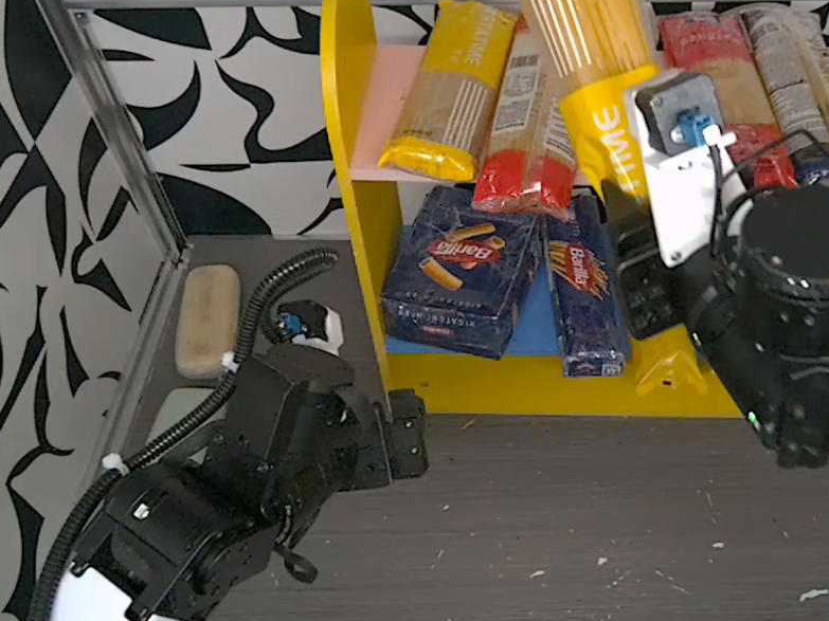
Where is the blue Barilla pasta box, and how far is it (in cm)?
(456, 272), 91.3 cm
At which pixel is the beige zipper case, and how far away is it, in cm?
(206, 306), 109.4 cm
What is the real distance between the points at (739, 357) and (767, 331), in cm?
4.3
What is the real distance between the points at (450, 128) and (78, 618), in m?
0.472
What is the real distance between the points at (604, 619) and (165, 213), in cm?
86.5
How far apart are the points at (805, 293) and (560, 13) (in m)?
0.243
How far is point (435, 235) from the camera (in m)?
0.946
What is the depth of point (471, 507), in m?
0.988
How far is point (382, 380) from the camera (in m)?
0.976
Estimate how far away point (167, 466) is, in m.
0.480
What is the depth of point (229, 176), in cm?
119.5
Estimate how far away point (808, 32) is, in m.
0.825
